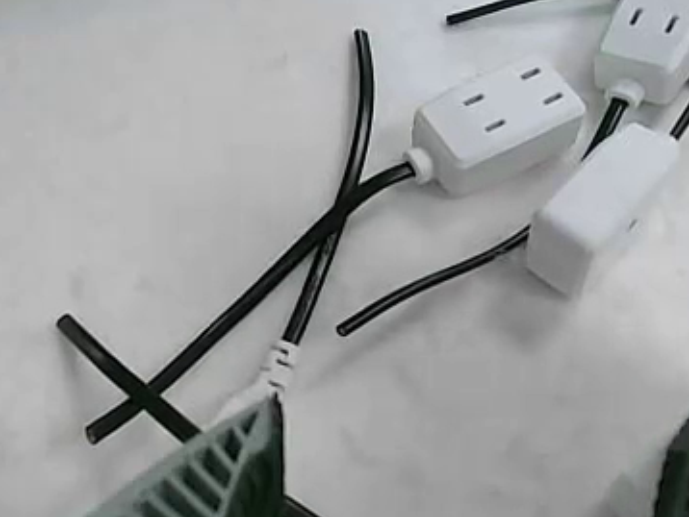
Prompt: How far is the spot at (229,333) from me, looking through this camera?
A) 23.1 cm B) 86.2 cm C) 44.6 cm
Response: A

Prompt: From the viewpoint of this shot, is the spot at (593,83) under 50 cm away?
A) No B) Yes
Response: B

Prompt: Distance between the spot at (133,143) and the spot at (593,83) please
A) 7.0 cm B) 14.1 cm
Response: B

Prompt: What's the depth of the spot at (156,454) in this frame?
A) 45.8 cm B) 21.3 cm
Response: B

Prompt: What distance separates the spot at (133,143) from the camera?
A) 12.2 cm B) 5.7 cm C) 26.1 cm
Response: C

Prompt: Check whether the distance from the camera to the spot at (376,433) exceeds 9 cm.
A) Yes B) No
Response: A

